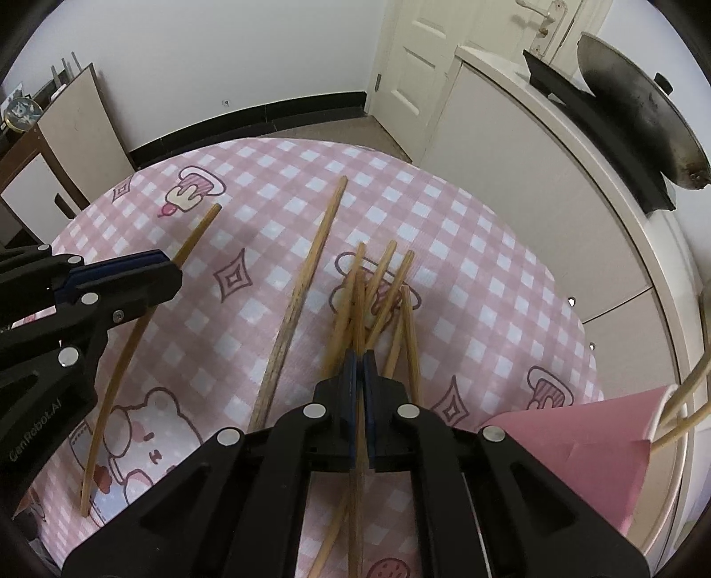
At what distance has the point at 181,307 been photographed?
0.136 meters

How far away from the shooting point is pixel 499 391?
142 mm

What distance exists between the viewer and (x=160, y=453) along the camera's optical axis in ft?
0.332

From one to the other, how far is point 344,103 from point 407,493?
5.569 feet

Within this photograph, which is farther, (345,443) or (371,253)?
(371,253)

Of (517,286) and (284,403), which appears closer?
(284,403)

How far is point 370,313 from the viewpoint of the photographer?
150mm

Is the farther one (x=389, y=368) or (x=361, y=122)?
(x=361, y=122)

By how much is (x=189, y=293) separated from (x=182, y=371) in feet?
0.150

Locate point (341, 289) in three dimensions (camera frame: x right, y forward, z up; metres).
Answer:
(-0.008, 0.155, 0.000)

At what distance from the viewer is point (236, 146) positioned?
194 mm

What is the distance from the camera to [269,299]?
0.146 meters

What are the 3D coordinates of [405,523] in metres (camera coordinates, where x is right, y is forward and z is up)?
(0.027, 0.105, -0.125)

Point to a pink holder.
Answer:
[578,445]

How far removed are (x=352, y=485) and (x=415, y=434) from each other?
72 millimetres

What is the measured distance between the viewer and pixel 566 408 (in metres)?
0.089

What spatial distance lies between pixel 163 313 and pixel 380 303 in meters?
0.129

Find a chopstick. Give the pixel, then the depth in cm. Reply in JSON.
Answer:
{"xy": [359, 311], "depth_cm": 14.6}

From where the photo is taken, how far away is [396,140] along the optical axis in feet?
4.219
